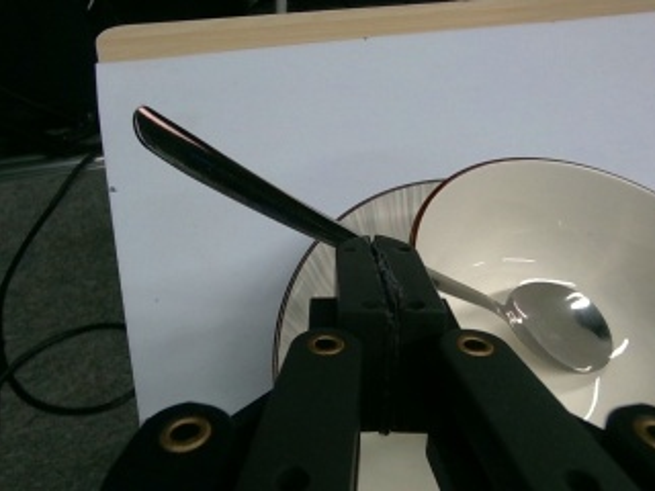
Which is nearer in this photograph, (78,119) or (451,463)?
(451,463)

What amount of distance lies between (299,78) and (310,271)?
0.196m

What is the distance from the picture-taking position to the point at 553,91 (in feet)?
1.128

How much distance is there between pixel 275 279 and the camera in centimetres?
21.4

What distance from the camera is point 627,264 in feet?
0.544

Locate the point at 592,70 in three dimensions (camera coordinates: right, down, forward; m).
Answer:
(0.224, -0.148, 0.370)

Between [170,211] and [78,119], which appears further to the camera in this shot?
[78,119]

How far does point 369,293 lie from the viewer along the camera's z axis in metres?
0.087

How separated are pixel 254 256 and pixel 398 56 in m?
0.226

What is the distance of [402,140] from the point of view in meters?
0.288

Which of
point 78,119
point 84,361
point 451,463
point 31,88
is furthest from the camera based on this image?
point 78,119

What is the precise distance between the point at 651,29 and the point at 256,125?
1.382 ft

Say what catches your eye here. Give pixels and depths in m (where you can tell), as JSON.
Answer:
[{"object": "spoon", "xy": [310, 219]}, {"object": "white bowl", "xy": [615, 277], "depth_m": 0.170}]

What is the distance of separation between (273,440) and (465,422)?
2.7cm

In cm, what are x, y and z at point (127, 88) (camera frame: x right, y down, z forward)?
(-13.3, -10.4, 29.6)

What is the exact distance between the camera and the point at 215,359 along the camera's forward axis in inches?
7.32

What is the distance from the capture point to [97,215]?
1088 millimetres

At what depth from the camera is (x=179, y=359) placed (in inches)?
7.26
